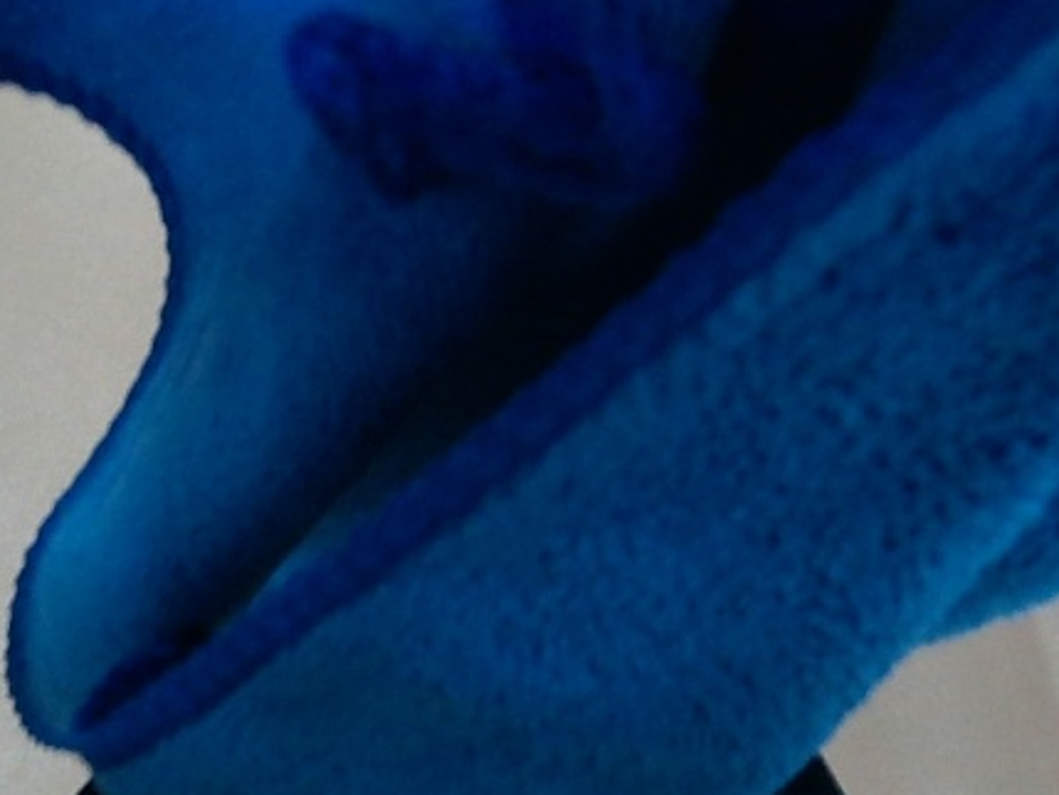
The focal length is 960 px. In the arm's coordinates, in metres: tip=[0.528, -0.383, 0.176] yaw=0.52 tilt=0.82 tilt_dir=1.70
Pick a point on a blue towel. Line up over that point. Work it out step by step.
Blue towel: at (739, 216)
Spot straight below the gripper: (475, 742)
Offset right in the image: about -0.017 m (as if seen from straight overhead; perspective puts the point's pixel right of the landing spot)
Offset up in the image: about 0.009 m
Image right, in the arm's axes = (cos(yaw), sin(yaw)) = (cos(0.52), sin(0.52)) = (0.868, 0.497)
Image up, in the arm's axes = (-sin(yaw), cos(yaw)) = (-0.497, 0.868)
Move = offset right * image right + offset up * image up = -0.017 * (0.868, 0.497) + 0.009 * (-0.497, 0.868) = (-0.019, -0.001) m
Target = tip + move = (0.528, -0.383) + (-0.019, -0.001) = (0.509, -0.384) m
Length of the move = sqrt((-0.019)^2 + (-0.001)^2) = 0.019 m
Already lined up (within 0.02 m)? 0.019 < 0.02, so yes
